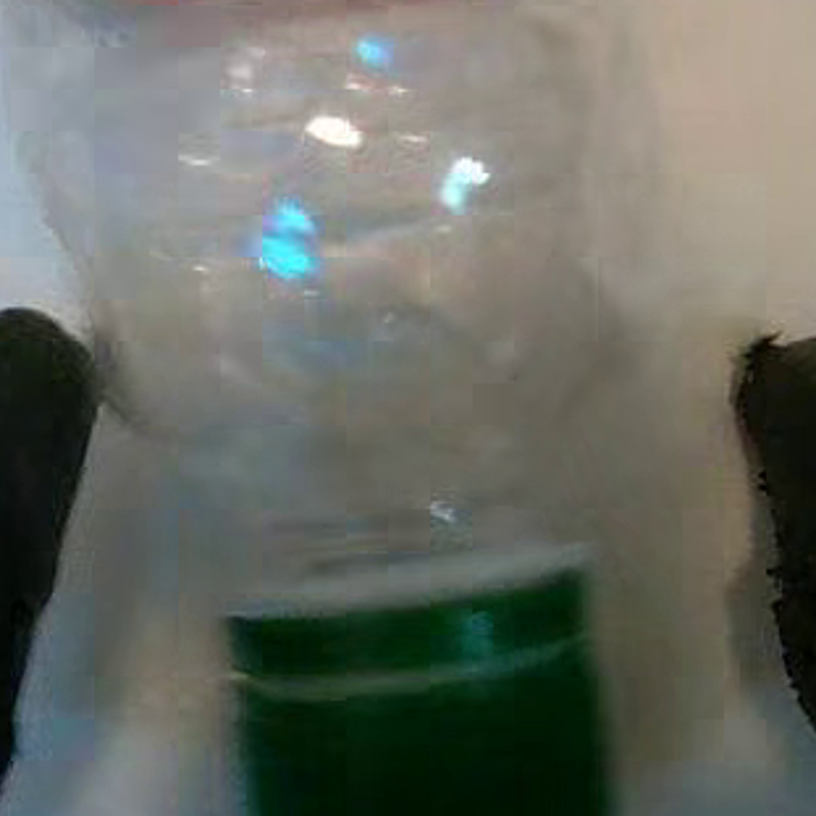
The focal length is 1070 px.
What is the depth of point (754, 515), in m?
0.104
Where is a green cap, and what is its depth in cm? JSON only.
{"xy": [415, 749], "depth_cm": 8.0}
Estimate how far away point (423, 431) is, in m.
0.092
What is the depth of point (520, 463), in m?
0.097
